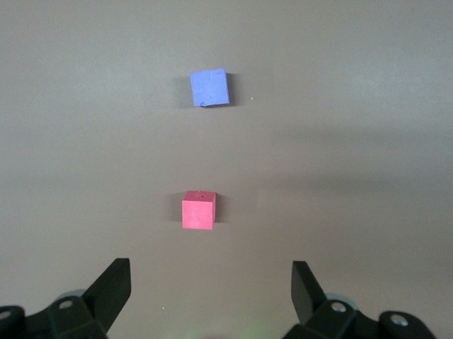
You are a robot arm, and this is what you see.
### Hey, can you tell me whether the purple-blue block located at (209, 85) is to the left of the gripper? Return JSON.
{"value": true}

### Looking at this shot, are the fingertips on the right side of the pinkish-red block located at (199, 204)? Return JSON.
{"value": true}

### Quick one: in the image, is the pinkish-red block located at (199, 204) down or up from the purple-blue block located at (209, 85)? Return JSON.
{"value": "down"}

### If we drive the gripper forward 20 centimetres, do the fingertips go past the point where they'd be even with the purple-blue block located at (209, 85)? Return JSON.
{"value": false}

